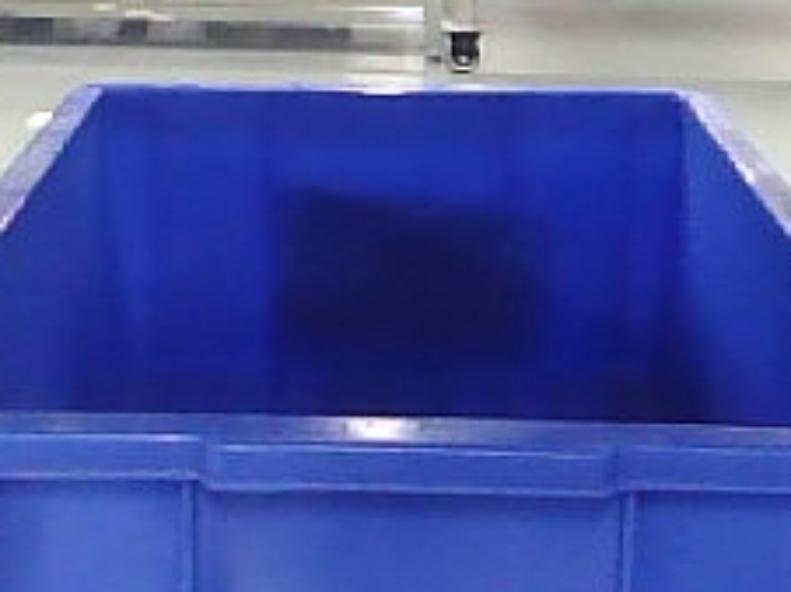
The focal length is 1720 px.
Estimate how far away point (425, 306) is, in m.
0.987
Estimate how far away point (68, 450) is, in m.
0.514
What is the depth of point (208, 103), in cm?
95.9
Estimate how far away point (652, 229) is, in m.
0.963
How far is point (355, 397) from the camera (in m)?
0.982
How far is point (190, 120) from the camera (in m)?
0.960
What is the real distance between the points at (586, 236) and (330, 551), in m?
0.460
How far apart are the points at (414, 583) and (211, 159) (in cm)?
46.0
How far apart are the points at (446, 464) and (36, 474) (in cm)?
12.3
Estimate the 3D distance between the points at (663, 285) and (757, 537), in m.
0.444
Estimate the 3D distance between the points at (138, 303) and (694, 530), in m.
0.512
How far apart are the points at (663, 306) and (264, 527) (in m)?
0.483
